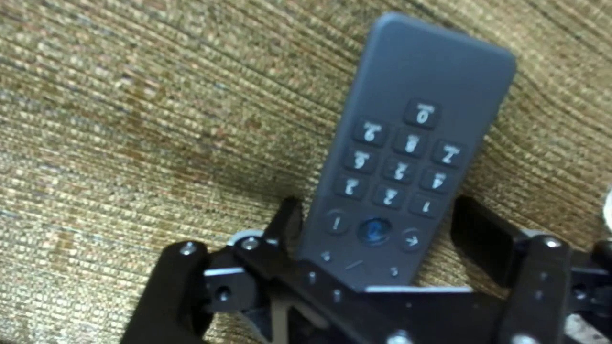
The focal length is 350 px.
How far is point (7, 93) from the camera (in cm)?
10.9
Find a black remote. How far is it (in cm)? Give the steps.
Location: (406, 157)
Opposite edges: (335, 134), (461, 181)
Apparent size = sqrt((461 - 335)^2 + (181 - 134)^2) = 134 px
Physical size ≈ 4.7 cm
Depth = focal length * physical size / apparent size = 350 * 4.7 / 134 = 12.3 cm
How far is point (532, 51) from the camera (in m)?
0.124
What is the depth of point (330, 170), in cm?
11.9
